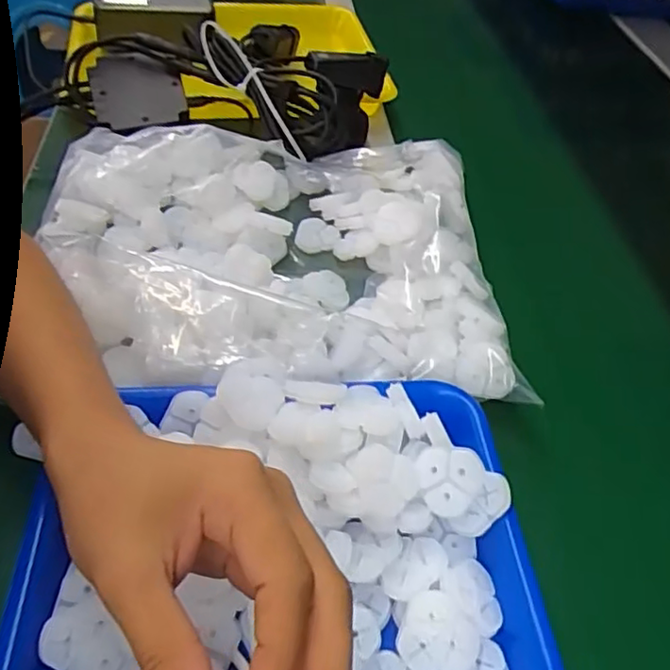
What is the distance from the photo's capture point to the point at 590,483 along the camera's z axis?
686 mm

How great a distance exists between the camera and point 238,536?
203 mm

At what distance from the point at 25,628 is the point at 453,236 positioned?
1.305ft

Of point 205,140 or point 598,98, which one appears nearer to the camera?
point 205,140

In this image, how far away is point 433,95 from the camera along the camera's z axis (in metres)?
1.367

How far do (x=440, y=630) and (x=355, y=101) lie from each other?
49.7 centimetres

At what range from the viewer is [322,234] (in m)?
0.525

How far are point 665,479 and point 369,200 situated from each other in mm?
417

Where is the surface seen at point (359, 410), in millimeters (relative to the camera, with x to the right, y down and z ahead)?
(13, 42, 351)

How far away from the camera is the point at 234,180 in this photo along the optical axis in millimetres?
524

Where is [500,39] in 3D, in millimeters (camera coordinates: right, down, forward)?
(301, -537, 1137)

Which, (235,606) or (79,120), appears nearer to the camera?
(235,606)

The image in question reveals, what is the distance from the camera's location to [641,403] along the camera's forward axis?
2.171 ft

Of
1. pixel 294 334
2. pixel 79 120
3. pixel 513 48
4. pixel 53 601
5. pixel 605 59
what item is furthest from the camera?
pixel 513 48

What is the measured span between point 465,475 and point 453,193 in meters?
0.265

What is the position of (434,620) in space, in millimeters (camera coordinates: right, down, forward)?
(47, 135, 296)

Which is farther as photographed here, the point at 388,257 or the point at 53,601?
the point at 388,257

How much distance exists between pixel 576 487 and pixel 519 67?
75.5 centimetres

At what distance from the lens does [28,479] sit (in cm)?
35.8

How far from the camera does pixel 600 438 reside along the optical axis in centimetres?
68.4

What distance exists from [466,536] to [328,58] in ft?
1.487

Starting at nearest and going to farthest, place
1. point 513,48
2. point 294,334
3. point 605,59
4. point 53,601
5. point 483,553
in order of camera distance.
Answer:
1. point 53,601
2. point 483,553
3. point 294,334
4. point 605,59
5. point 513,48

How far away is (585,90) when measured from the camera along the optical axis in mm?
1068
